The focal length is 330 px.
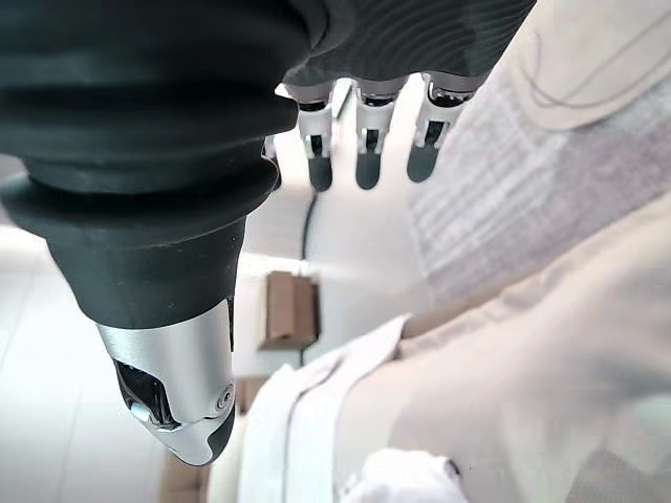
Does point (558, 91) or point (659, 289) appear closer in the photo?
point (659, 289)

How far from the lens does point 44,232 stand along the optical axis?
56mm

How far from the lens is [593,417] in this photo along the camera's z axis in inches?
11.97

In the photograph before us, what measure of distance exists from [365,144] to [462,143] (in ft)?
3.401

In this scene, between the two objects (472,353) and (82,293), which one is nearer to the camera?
(82,293)

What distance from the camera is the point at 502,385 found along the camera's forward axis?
1.227 feet

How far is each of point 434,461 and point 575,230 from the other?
592mm

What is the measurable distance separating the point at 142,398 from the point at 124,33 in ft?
0.209

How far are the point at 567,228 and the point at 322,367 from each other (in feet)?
2.667

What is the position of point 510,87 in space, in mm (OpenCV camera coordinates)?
(511, -485, 897)

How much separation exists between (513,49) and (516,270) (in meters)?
0.611

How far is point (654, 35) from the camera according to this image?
0.583m

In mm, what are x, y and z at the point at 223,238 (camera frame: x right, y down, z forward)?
(-19, -5, 65)

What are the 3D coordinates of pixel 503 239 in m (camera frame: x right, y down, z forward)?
(0.475, -0.068, 0.862)

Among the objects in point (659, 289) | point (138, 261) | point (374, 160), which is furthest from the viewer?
point (659, 289)

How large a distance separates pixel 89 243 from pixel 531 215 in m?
0.925

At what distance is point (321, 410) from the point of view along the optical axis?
82.9 centimetres

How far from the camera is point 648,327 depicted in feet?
1.008

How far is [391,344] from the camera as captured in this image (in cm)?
82.8

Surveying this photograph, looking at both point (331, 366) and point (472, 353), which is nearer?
point (472, 353)

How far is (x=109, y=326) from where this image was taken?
63 millimetres

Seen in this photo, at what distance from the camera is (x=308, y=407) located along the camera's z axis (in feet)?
3.023

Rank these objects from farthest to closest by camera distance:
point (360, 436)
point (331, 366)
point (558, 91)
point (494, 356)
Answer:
point (331, 366), point (558, 91), point (360, 436), point (494, 356)
